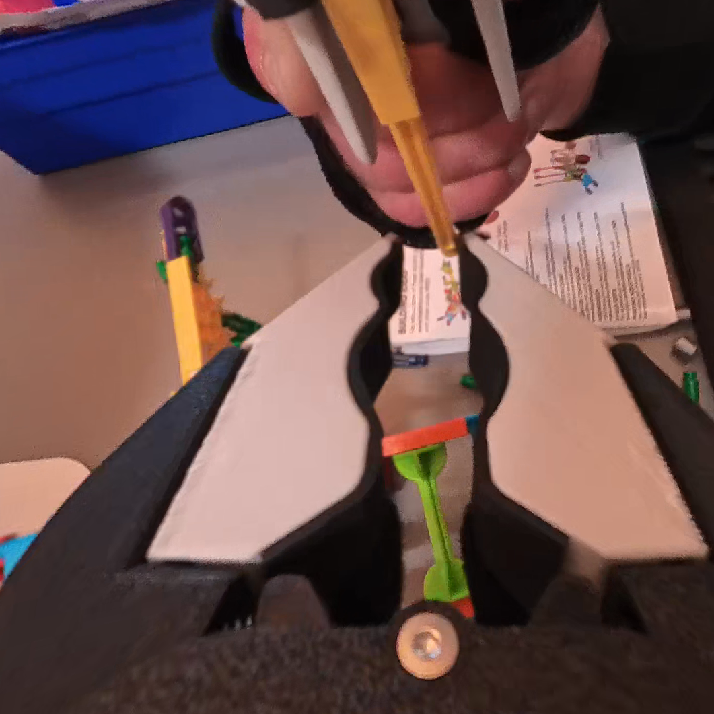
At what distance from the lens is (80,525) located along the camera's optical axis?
0.075 metres

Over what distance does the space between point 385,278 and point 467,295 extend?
0.021 metres

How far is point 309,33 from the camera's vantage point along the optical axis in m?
0.079

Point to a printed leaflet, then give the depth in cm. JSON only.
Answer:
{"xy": [585, 238], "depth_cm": 27.1}

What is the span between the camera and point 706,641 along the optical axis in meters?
0.053

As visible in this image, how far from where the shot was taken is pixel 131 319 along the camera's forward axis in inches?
14.12

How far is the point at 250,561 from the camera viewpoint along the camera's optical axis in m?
0.068

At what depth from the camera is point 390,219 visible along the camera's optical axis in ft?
0.611

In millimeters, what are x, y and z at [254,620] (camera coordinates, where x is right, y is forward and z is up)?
(-10, 68, -29)

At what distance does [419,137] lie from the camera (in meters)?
0.085

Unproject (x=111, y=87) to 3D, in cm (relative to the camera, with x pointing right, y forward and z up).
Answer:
(-15.5, 36.5, 17.9)

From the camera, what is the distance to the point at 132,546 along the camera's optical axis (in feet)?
0.235

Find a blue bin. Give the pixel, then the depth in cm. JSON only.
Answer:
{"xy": [89, 77], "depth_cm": 35.5}

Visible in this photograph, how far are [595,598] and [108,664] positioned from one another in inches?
1.95

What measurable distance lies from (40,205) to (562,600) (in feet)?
1.530

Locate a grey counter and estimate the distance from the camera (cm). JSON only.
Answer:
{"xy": [25, 301], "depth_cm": 38.8}
